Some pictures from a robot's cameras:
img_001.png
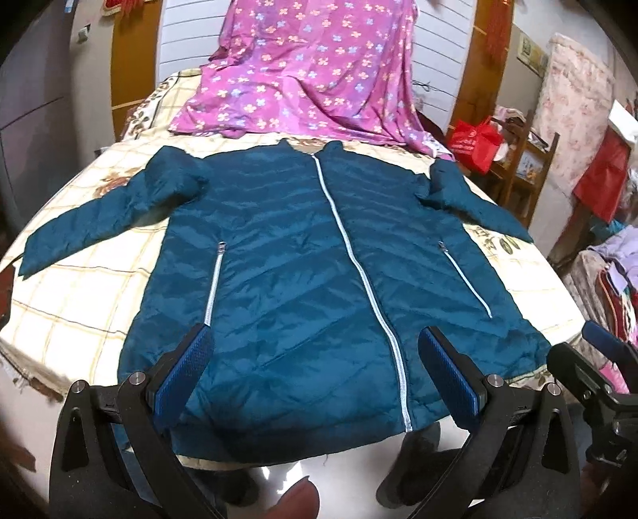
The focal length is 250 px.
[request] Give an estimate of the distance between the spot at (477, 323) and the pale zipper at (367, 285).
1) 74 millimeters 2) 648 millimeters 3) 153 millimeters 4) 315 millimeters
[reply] 3
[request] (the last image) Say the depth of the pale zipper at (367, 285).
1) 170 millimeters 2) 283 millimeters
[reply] 2
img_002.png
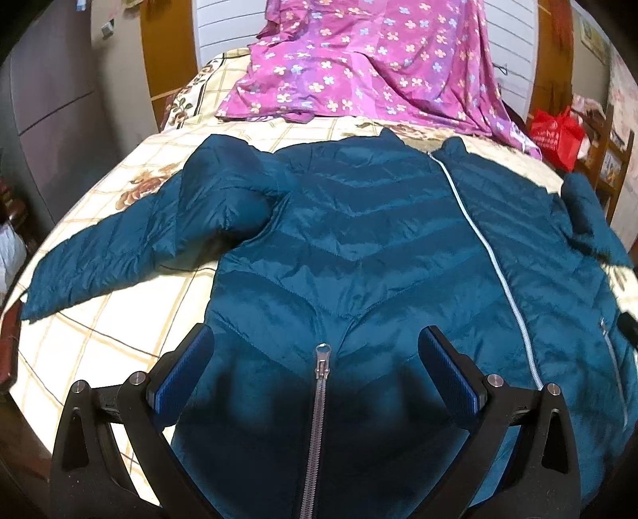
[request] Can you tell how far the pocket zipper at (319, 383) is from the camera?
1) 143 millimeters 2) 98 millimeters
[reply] 1
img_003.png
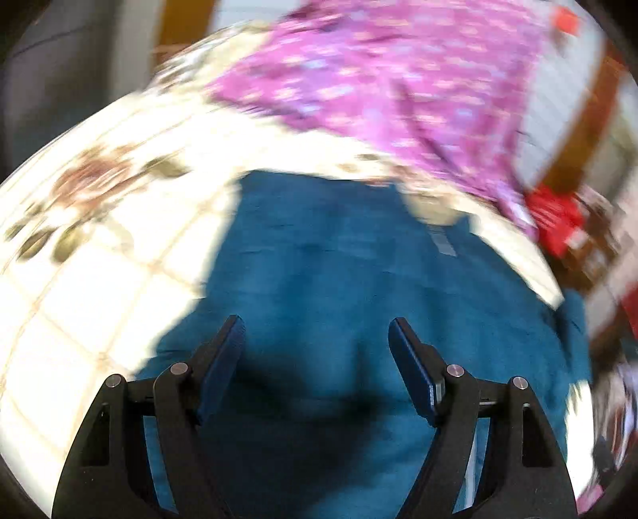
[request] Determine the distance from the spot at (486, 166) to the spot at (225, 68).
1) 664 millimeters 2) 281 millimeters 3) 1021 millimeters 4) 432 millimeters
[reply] 3
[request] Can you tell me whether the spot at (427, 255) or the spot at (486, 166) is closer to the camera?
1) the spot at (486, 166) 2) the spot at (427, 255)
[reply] 2
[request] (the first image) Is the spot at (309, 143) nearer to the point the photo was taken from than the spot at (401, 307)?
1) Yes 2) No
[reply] 2
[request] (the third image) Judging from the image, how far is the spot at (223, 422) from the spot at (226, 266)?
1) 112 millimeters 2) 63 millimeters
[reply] 1
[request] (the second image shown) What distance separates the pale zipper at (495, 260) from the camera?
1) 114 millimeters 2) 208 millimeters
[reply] 2
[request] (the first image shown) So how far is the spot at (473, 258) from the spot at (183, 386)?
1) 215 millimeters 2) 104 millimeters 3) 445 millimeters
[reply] 3
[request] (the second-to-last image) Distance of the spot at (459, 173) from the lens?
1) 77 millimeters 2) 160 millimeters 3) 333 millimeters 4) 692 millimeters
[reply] 3
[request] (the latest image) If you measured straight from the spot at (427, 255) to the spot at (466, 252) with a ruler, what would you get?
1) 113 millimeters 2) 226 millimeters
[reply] 1
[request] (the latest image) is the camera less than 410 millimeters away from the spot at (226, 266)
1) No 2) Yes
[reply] 2
